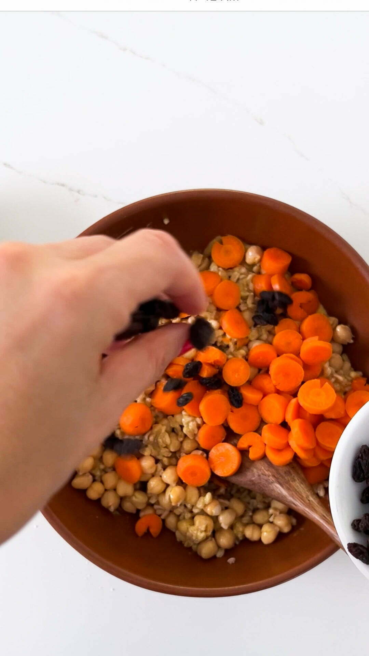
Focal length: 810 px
camera to the sliced carrot round at (316, 396) distance pls
(Unit: inches)
approximately 21.3 inches
Camera-to-brown ceramic bowl rim range (inches)?
approximately 20.1 inches
how much further back is the spot at (172, 175) compared to the wooden spoon at (285, 490)
(Unit: inches)
approximately 3.7 inches
